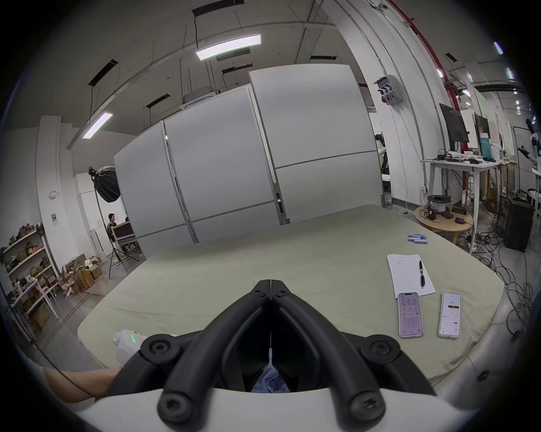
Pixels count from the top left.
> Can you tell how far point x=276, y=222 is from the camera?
1.63 m from the camera.
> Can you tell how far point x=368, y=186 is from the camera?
1.53 m from the camera.
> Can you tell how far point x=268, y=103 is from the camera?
1.30 m from the camera.
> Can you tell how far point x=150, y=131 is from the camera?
1.33 m from the camera.
